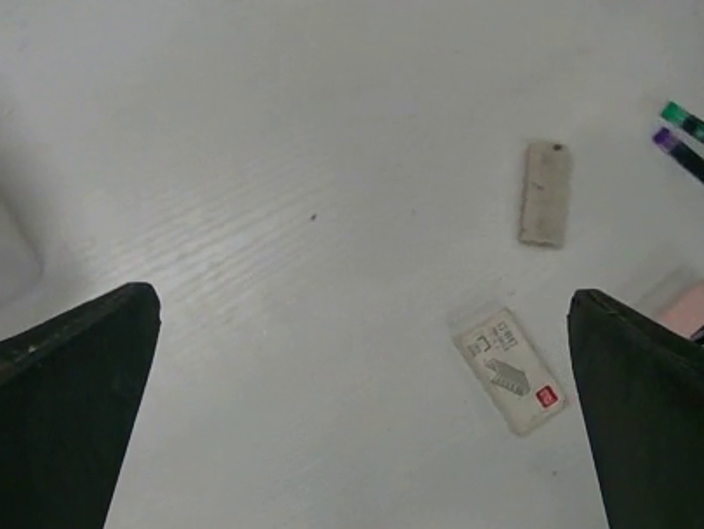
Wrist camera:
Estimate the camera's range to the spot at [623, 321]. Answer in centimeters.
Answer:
11.8 cm
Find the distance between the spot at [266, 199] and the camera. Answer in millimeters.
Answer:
357 mm
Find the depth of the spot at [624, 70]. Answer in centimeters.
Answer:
36.3 cm
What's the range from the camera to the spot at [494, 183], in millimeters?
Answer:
355 mm
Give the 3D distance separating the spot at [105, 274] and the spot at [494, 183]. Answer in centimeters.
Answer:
20.7 cm
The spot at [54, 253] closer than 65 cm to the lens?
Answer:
yep
